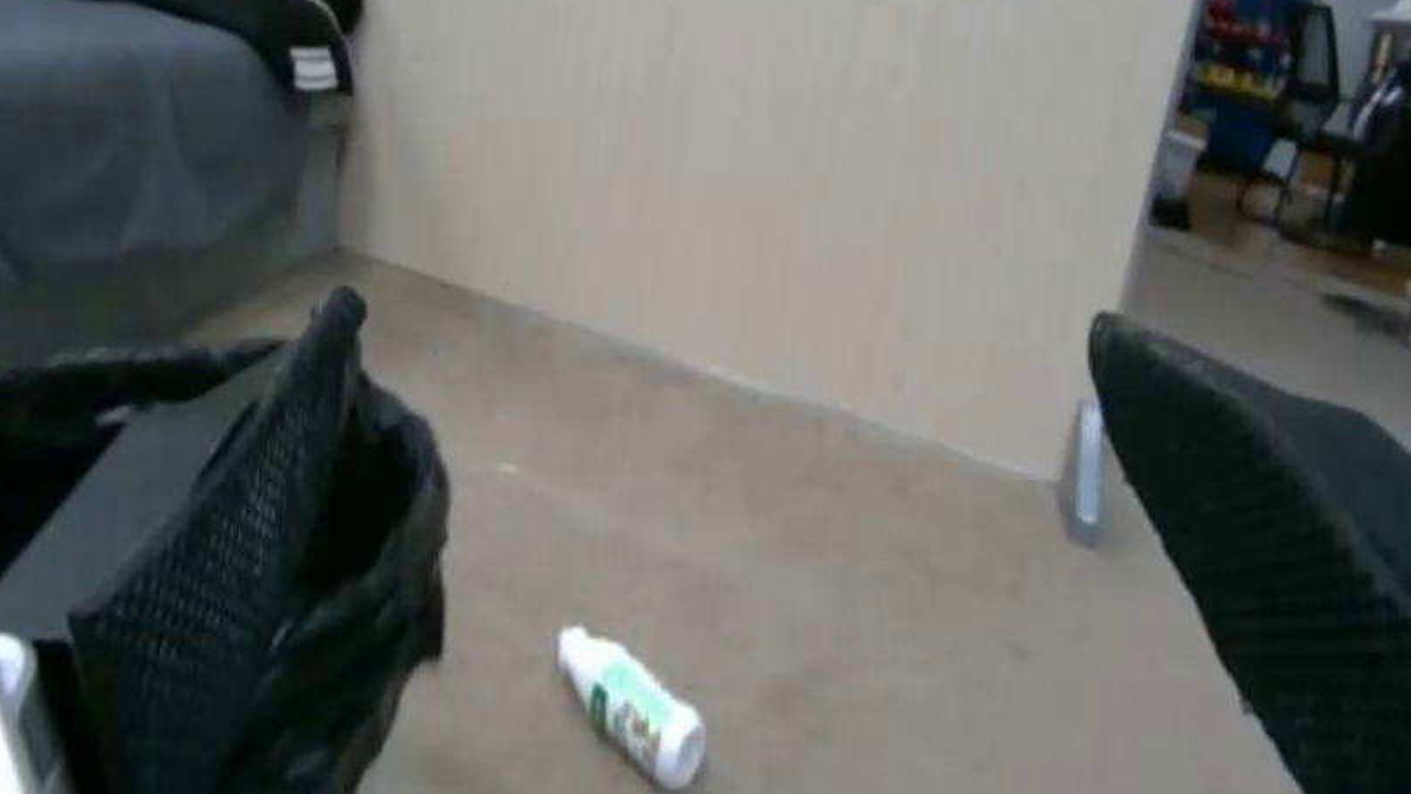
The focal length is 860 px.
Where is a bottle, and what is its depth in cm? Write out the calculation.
Position in the image: (631, 708)
Opposite edges: (557, 637), (700, 770)
Apparent span = √((700 − 557)² + (770 − 637)²) = 195 px
True span ≈ 14.3 cm
Depth = focal length × true span / apparent span = 860 × 14.3 / 195 = 63.1 cm
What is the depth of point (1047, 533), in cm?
111.4
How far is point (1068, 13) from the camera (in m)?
1.12
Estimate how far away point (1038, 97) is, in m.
1.15
